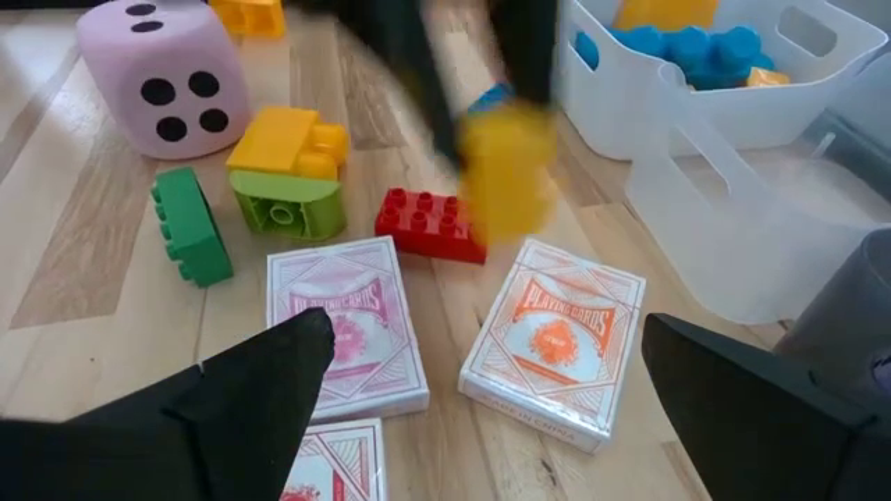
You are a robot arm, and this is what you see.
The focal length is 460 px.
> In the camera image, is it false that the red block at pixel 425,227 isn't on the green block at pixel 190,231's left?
No.
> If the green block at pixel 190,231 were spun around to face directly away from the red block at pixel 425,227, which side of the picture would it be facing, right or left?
Left.
